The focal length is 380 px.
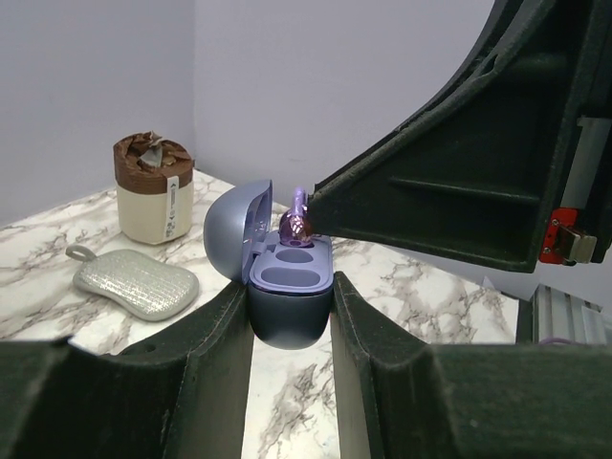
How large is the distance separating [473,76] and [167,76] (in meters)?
0.72

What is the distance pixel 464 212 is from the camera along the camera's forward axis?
0.432 feet

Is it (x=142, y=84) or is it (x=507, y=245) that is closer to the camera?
(x=507, y=245)

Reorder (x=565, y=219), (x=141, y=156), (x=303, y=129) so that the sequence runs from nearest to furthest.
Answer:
(x=565, y=219)
(x=141, y=156)
(x=303, y=129)

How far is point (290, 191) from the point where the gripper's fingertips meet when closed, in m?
0.64

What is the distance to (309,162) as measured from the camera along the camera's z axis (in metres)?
0.73

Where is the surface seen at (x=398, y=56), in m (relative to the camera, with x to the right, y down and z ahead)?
(0.138, -0.273, 0.573)

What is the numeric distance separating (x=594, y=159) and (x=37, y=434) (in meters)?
0.14

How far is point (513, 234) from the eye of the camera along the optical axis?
0.424 feet

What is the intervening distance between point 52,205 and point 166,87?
30.1cm

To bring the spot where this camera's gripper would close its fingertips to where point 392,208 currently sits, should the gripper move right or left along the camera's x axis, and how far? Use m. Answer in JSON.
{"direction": "right", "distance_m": 0.037}

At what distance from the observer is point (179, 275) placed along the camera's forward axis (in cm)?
48.7

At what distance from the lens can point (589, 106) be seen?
4.11 inches

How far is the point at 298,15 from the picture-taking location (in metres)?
0.62

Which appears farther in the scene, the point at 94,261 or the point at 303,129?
the point at 303,129

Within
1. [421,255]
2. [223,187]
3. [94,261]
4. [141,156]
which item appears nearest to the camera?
[94,261]

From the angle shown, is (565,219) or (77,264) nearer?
(565,219)

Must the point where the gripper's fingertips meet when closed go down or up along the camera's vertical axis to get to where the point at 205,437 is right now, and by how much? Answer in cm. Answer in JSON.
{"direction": "down", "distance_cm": 2.3}

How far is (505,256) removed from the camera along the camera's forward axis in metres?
0.13

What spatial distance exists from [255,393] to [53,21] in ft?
1.84

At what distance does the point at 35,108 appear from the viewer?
0.54 m

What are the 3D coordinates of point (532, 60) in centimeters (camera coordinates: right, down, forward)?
(6.5, -5.0, 10.7)

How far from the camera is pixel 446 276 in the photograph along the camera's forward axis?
610 millimetres

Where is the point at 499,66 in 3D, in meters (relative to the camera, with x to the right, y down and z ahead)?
(0.056, -0.049, 0.109)

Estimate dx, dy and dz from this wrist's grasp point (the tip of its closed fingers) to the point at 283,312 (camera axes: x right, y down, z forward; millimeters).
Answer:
(-1, 5, -37)

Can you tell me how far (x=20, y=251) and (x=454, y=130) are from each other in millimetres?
588
